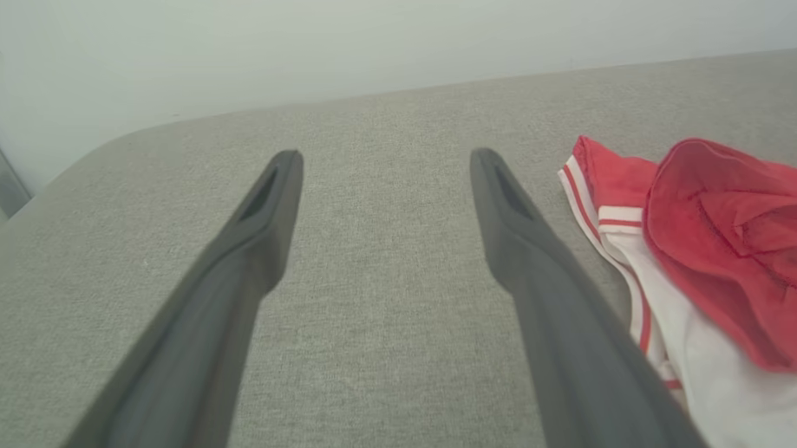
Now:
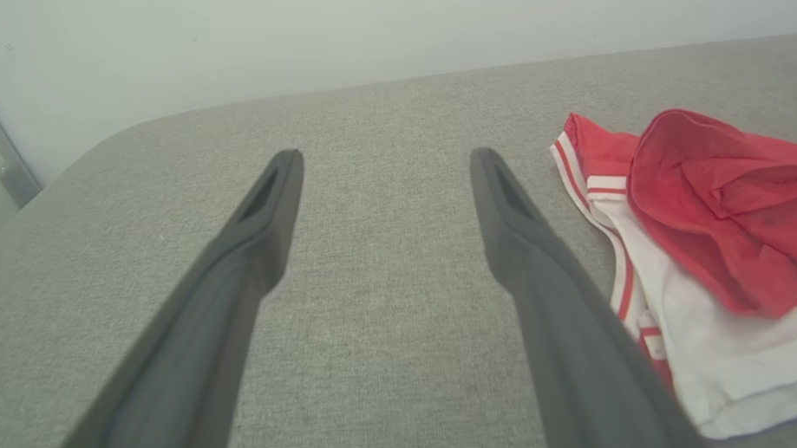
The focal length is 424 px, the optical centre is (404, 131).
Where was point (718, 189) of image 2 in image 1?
[741, 226]
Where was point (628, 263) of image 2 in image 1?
[644, 305]
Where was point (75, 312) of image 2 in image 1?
[51, 345]
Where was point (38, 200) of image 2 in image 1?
[23, 213]
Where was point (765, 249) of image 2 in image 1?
[792, 293]
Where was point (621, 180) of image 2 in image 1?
[635, 212]
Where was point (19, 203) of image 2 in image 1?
[7, 213]
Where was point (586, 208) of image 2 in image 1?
[597, 240]
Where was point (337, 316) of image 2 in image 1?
[330, 358]
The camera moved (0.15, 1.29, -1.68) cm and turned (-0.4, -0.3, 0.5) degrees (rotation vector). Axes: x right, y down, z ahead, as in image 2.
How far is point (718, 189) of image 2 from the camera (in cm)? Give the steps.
Same point in image 1: (741, 226)
Lens distortion: too large to triangulate
Depth by eye ≈ 21.7 cm
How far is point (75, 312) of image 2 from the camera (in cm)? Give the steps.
Same point in image 1: (51, 345)
Lens distortion: too large to triangulate
Depth by eye ≈ 26.0 cm
